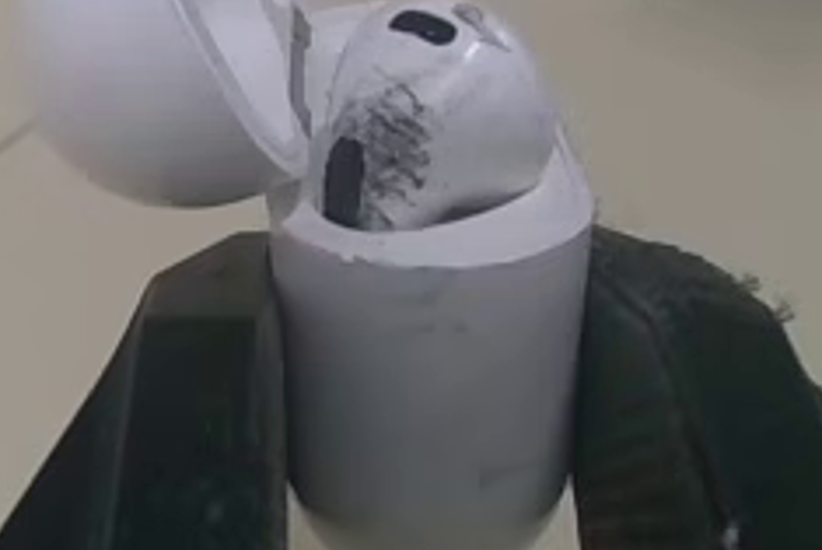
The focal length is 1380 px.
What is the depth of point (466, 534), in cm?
8.7
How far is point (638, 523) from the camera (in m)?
0.075
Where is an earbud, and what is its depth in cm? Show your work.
Pixel: (438, 131)
Edges: (330, 115), (554, 115)
Span in the image = 554 - 330 = 224 px
Physical span ≈ 1.3 cm
Distance = focal length · physical span / span in the image = 1380 · 1.3 / 224 = 8.0 cm
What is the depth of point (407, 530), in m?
0.086
